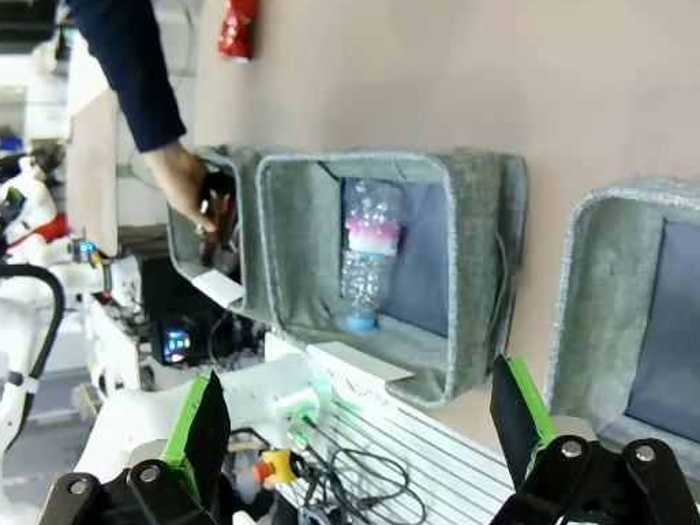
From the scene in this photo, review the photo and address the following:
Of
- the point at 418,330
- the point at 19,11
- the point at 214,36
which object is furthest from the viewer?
the point at 19,11

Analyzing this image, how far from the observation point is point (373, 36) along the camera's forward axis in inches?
21.79

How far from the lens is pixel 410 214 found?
53.1cm

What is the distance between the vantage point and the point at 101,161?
1.601m

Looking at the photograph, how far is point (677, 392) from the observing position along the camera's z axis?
1.061 ft

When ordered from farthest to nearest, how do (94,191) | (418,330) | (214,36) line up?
(94,191) > (214,36) > (418,330)

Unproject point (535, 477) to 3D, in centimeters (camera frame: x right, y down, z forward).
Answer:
(3.7, 4.3, 8.9)

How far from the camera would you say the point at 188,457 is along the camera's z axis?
0.107 m

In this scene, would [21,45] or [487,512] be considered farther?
[21,45]

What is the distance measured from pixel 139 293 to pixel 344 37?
55.98 inches

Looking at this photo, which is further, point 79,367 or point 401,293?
point 79,367

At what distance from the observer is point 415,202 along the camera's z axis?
522 millimetres

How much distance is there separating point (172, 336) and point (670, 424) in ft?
7.553

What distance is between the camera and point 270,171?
0.562 meters

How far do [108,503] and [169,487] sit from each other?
0.018m

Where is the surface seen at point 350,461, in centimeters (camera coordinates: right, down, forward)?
(0.1, 37.0, 87.7)

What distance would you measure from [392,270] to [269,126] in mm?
336

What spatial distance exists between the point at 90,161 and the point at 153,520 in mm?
1975

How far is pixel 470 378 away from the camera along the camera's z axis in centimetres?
43.7

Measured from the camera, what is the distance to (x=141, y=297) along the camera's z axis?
173.5 centimetres

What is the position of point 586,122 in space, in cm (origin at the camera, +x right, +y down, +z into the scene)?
(19.7, -11.7, 37.2)

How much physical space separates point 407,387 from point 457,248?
160 mm

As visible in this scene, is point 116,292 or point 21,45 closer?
point 116,292
